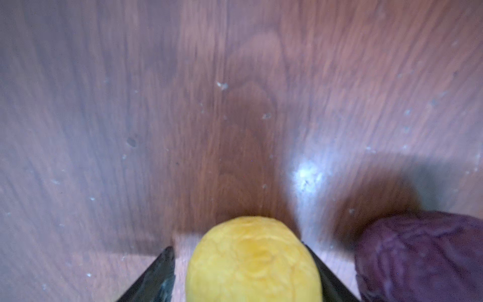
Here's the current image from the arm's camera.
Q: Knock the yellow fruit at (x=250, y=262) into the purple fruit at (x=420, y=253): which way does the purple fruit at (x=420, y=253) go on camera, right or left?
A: Right
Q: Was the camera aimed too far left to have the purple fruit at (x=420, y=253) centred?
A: Yes
